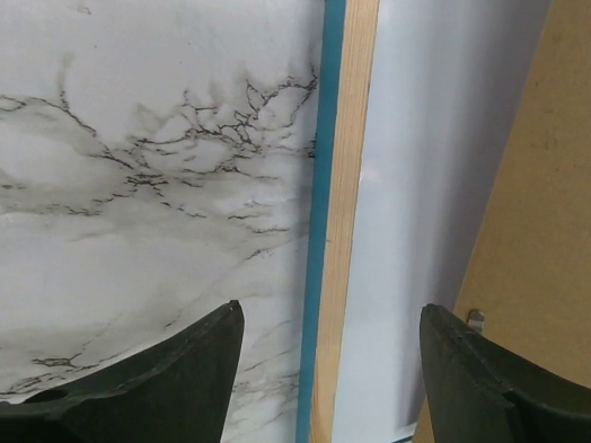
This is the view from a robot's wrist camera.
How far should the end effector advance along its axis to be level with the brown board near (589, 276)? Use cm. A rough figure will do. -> Something like 4 centimeters.
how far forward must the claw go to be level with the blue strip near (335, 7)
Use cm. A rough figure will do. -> Approx. 11 centimeters.
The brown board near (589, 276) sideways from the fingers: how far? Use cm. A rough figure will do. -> Around 11 centimeters to the right.
